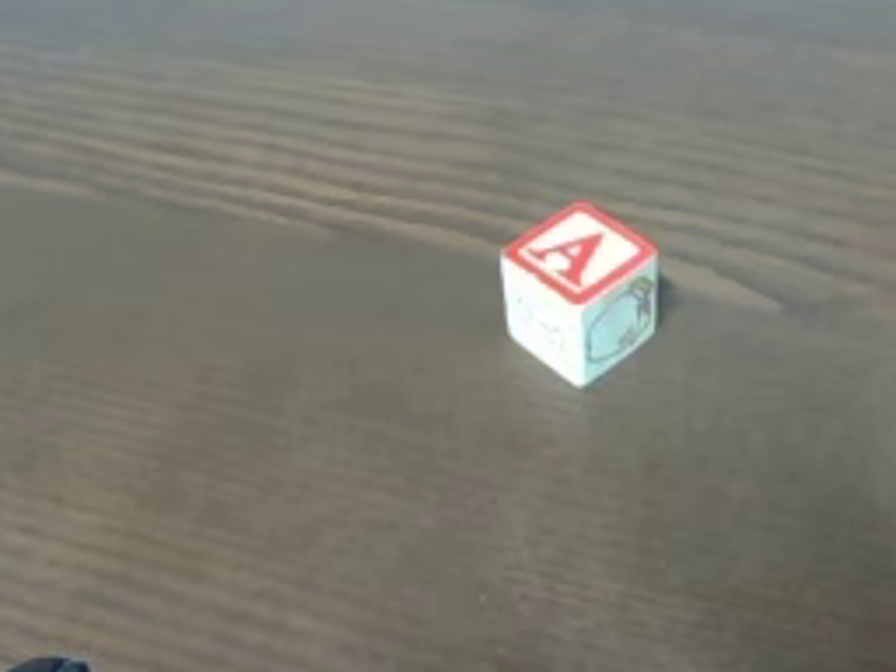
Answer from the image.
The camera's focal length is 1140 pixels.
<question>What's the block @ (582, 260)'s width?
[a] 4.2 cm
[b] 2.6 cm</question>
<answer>[a] 4.2 cm</answer>
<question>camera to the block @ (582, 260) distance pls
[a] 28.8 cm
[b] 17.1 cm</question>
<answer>[a] 28.8 cm</answer>
